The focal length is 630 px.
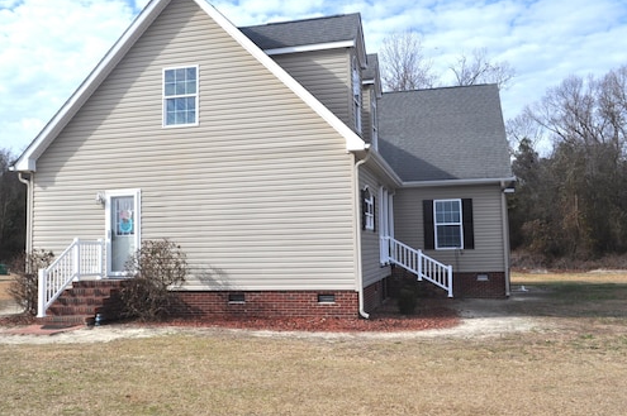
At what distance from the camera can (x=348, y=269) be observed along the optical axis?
13.1 m

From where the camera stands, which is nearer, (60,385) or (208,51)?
(60,385)

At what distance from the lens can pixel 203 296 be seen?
1376cm

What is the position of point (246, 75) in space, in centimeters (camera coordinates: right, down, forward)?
(-148, -294, 1377)

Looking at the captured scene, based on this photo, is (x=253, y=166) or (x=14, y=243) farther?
(x=14, y=243)

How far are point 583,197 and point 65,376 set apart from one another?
37.6 meters

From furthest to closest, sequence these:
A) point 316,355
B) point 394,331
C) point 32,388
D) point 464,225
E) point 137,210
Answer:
point 464,225
point 137,210
point 394,331
point 316,355
point 32,388

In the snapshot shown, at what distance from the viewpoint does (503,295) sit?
63.4 feet

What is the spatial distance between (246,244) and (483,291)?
895cm

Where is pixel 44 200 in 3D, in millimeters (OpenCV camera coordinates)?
(-6449, -180, 14851)

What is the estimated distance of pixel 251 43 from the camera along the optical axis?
1356cm

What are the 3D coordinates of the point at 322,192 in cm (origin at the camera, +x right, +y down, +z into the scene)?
(18, -32, 1327)

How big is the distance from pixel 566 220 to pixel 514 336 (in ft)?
97.4

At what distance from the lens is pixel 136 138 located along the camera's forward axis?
1442 cm

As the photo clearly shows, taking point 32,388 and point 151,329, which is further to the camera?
point 151,329

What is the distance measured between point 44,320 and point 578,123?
4328cm

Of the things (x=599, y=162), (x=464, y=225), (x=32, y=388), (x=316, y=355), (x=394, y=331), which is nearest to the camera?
(x=32, y=388)

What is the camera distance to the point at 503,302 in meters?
18.0

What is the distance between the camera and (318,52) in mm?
14870

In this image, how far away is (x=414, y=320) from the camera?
44.5 feet

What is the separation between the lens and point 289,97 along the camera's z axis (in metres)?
13.5

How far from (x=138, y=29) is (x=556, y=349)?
10.9 m

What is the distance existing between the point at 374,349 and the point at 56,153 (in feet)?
30.5
